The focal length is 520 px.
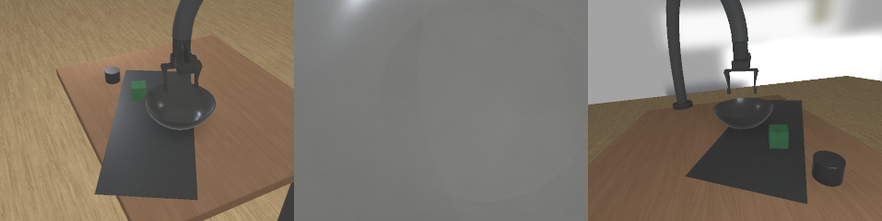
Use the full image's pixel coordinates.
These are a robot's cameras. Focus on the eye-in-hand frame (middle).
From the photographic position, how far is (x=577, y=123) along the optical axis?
0.188 metres

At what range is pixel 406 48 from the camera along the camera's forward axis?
0.610ft

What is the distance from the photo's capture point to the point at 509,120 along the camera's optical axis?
19.0cm

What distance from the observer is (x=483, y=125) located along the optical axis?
19.2 centimetres

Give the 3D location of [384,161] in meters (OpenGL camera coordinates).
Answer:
(-0.022, -0.019, -0.199)

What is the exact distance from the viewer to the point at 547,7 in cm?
17.6

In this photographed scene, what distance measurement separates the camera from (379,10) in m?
0.180

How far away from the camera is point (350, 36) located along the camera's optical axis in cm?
18.2

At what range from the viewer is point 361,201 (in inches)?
7.76

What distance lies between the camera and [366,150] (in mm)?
197
